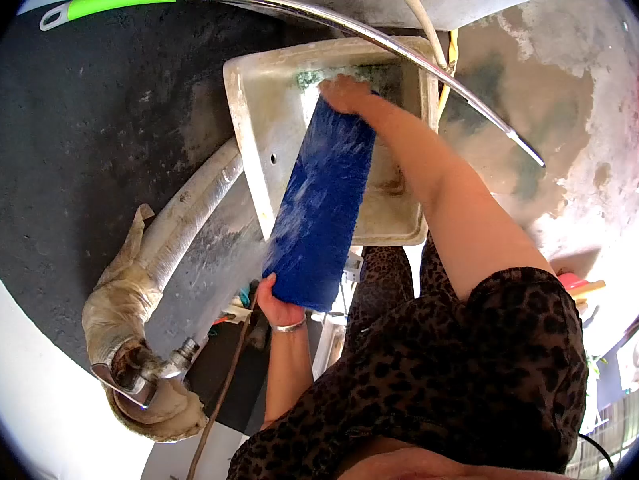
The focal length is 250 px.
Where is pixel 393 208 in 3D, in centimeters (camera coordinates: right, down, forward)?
(20.3, -8.5, 64.8)

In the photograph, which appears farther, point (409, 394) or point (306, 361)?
point (306, 361)

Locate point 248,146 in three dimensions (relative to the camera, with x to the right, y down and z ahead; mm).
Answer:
(-146, -188, 459)

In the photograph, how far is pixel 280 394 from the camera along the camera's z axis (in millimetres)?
366

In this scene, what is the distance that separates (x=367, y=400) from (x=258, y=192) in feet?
1.50

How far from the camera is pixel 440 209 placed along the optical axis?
0.26 meters

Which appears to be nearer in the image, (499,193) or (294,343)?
(294,343)

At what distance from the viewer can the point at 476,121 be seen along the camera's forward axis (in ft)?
2.34

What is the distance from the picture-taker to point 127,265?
24.3 cm

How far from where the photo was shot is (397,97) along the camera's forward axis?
1.839 ft

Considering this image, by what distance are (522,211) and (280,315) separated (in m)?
1.14

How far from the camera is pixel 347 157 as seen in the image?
40.0cm

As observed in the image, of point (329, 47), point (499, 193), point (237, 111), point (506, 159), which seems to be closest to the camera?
point (329, 47)

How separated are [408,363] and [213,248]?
1.448ft

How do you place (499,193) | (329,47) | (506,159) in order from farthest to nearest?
1. (499,193)
2. (506,159)
3. (329,47)

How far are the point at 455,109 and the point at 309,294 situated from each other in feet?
2.74

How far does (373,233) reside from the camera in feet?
1.96

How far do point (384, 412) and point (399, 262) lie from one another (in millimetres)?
651

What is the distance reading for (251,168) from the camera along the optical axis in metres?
0.49

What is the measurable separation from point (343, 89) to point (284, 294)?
38.0cm

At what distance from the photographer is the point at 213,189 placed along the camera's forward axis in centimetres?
40.0

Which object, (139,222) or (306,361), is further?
(306,361)

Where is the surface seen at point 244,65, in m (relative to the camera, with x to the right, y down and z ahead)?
(-0.146, -0.325, 0.361)
